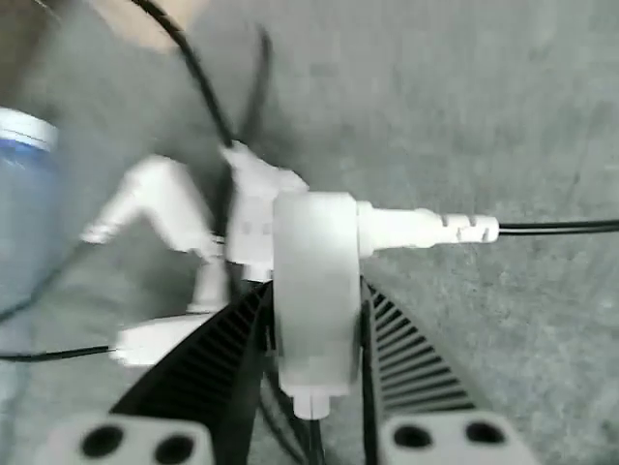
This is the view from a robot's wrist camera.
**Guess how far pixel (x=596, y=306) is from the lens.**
18.2 cm

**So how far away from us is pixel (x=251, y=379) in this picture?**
10.5 cm

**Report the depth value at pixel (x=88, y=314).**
26.3 cm

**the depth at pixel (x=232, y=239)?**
21.2 cm

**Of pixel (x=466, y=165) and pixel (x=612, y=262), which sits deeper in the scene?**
pixel (x=466, y=165)

